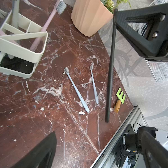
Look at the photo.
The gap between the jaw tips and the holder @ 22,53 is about 8 in.
